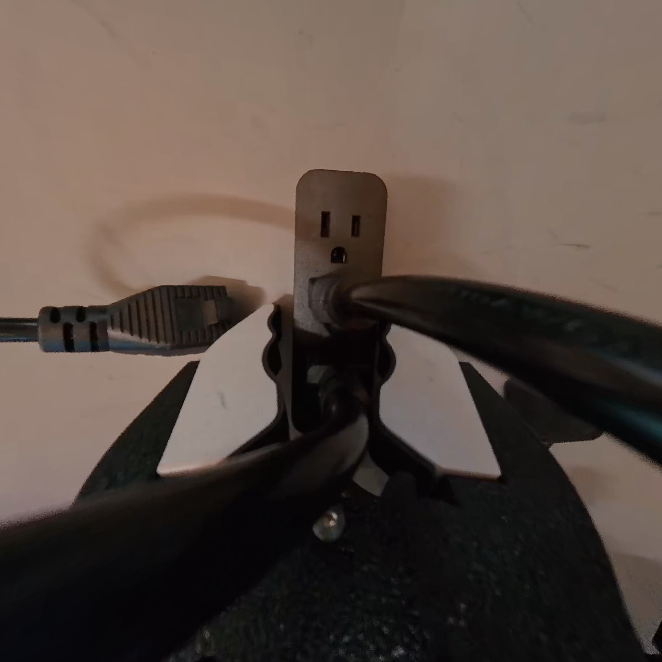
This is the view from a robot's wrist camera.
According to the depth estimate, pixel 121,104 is 124 mm from the camera.
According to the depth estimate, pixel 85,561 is 32 mm from the camera.
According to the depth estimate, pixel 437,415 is 73 mm from the camera.
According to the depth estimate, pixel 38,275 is 135 mm from the camera.
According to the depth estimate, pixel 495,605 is 40 mm from the camera.
